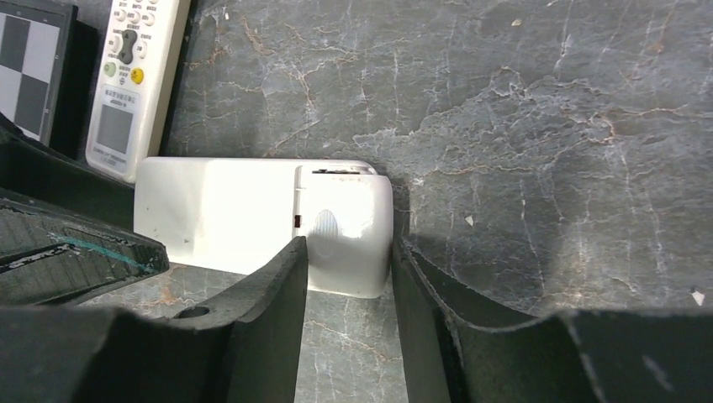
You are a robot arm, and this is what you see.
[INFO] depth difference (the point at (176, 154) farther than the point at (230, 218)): 0.05 m.
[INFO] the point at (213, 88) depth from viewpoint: 0.20 m.
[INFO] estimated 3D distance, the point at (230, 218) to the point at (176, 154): 0.07 m.
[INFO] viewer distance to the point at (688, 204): 0.11 m.
